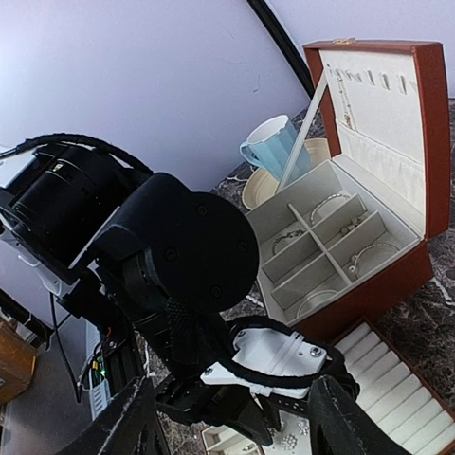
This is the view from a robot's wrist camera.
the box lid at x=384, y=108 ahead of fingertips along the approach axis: 24.5 cm
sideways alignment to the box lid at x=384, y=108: 15.1 cm right
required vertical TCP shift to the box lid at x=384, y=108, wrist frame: 7.2 cm up
